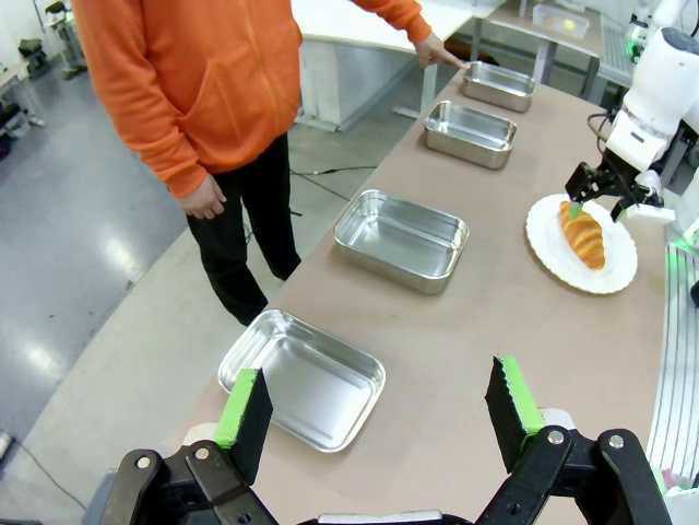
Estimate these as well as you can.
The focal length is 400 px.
Operator: What's the distance from my viewpoint to pixel (615, 48)? I need it in cm. No need to be exact. Reply in plain English.
Robot: Estimated at 153 cm.
Operator: Between pixel (575, 264) and pixel (584, 418), which is further from where the shot was taken? Reply in plain English.
Robot: Pixel (575, 264), by depth.
Operator: If I'm looking through this camera, how far away is pixel (548, 170)? I need it in cm. No need to be exact. Reply in plain English.
Robot: Looks like 74 cm.
Operator: Say whether pixel (193, 313) is located less than 260 cm from the camera that shot this.
Robot: Yes.
